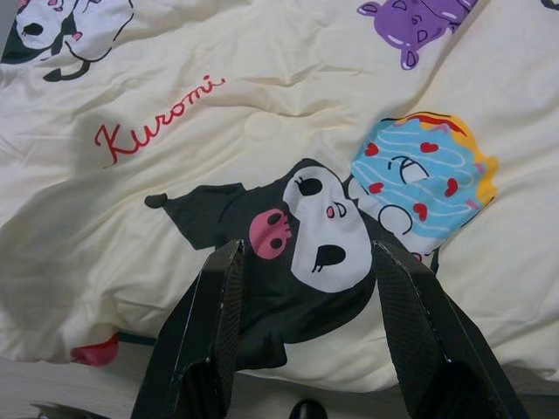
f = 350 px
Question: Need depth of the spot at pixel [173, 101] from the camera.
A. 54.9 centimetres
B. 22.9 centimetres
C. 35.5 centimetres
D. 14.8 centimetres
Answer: C

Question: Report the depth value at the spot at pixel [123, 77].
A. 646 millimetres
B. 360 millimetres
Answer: B

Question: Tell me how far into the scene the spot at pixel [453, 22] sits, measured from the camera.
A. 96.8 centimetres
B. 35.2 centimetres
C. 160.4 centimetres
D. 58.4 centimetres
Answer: B

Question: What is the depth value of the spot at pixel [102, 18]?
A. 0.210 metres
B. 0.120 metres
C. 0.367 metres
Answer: C

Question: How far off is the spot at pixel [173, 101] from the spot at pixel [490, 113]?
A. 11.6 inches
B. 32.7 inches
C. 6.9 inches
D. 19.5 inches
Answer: A

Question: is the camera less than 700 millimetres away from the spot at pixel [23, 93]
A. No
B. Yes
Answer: B

